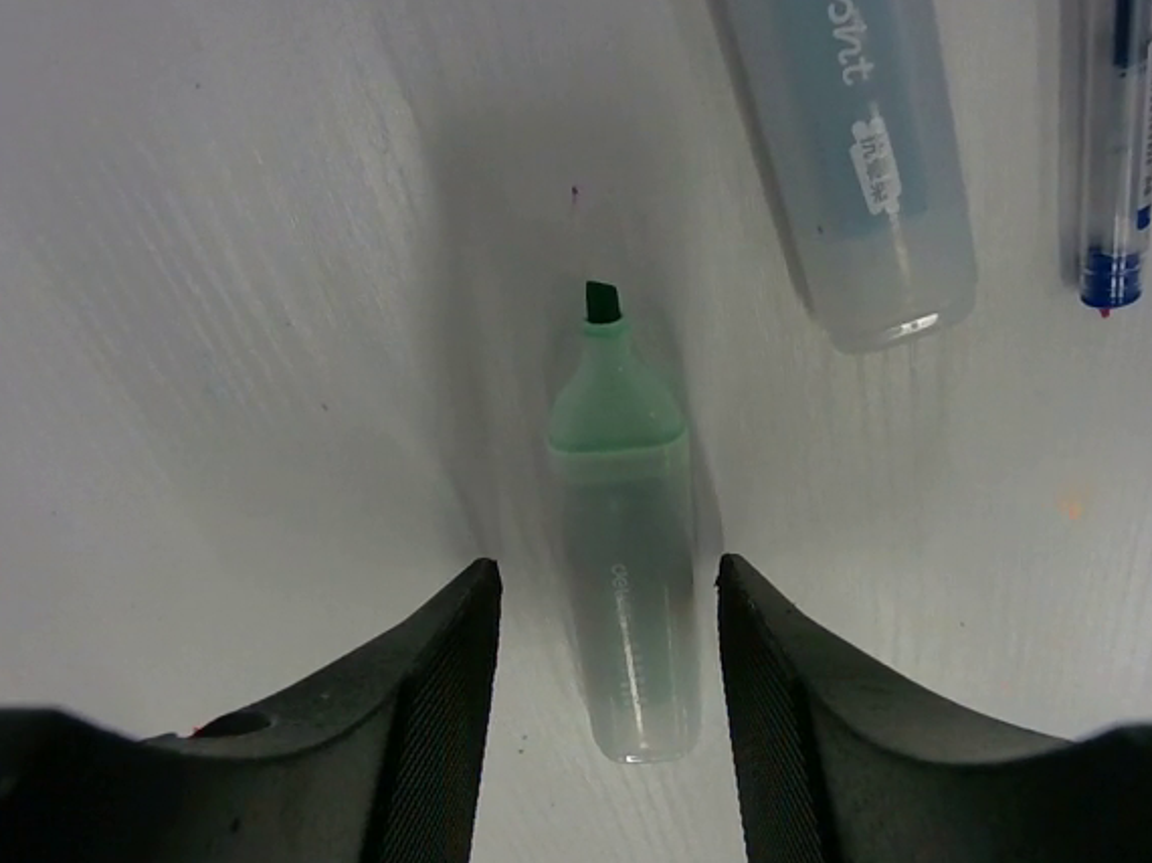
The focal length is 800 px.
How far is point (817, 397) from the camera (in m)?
0.135
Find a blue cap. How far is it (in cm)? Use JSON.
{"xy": [1110, 277], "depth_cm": 11.8}
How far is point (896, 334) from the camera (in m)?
0.122
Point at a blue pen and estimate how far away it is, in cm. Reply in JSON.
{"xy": [1122, 98], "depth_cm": 10.8}
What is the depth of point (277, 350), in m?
0.131
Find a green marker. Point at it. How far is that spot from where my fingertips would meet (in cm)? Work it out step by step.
Where the fingertips would meet: at (603, 573), depth ≈ 14.9 cm
Green marker: at (621, 435), depth ≈ 12.7 cm
Forward = object depth − fingertip depth = 12.7 − 14.9 = -2.2 cm
Right of the fingertips ≈ 0.3 cm
Down from the fingertips ≈ -2.5 cm
Straight-line distance = √(forward² + right² + down²) = √((-2.2)² + 0.3² + (-2.5)²) = 3.3 cm
